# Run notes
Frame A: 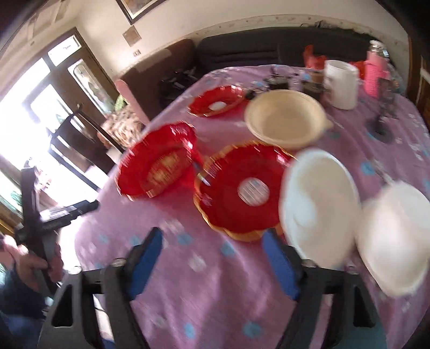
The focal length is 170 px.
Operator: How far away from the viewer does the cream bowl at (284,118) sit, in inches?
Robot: 11.9 inches
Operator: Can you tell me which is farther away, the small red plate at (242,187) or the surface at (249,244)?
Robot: the small red plate at (242,187)
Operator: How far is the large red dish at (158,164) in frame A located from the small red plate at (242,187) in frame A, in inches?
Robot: 8.3 inches
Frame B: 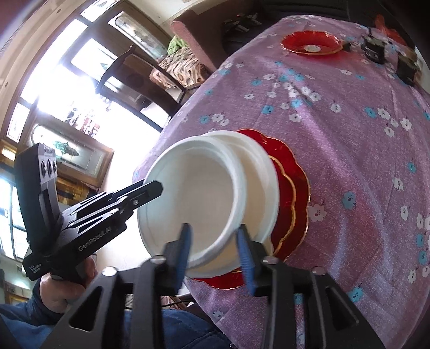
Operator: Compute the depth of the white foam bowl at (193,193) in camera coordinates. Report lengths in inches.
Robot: 7.3 inches
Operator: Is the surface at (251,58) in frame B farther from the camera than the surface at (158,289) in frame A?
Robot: yes
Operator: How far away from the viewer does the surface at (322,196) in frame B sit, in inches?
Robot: 6.7 inches
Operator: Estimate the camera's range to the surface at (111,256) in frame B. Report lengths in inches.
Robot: 64.0 inches
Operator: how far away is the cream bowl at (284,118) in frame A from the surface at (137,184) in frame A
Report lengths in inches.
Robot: 13.8 inches
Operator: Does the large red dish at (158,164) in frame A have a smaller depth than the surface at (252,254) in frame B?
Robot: no
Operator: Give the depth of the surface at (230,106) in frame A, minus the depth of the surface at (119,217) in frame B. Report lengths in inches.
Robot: 9.7 inches
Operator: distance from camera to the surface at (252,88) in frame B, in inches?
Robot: 11.4 inches
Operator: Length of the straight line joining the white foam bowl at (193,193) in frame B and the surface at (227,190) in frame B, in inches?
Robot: 1.7 inches
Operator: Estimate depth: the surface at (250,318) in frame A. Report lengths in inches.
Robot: 5.9 inches
